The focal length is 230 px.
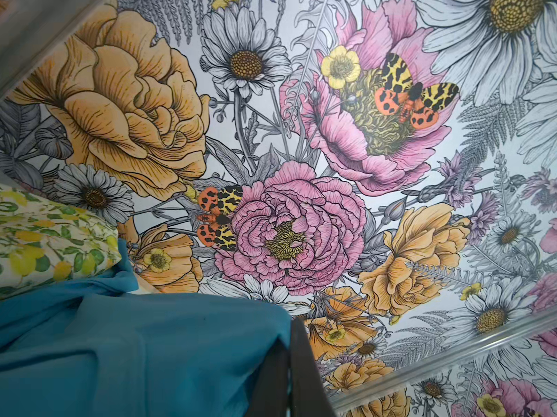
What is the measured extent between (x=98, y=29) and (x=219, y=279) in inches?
18.81

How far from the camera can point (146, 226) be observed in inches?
19.49

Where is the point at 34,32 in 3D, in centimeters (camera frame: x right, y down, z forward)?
(-31.2, -21.1, 30.9)

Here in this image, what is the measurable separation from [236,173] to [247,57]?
185 mm

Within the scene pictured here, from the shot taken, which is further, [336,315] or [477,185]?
[336,315]

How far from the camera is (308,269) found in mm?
585

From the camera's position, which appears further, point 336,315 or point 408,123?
point 336,315

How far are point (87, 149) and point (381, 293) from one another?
72.7 cm

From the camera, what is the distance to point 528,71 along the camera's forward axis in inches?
15.38

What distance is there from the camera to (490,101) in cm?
41.3

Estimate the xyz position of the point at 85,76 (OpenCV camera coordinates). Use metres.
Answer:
(-0.287, -0.185, 0.359)

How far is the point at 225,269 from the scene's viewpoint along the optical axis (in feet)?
1.853

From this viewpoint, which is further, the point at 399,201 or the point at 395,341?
the point at 395,341

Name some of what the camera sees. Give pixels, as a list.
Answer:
- cloth (109, 353)

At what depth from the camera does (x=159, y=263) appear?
542mm

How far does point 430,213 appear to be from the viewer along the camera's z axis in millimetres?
530

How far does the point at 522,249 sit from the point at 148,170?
0.928 m

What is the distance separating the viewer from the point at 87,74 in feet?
1.175
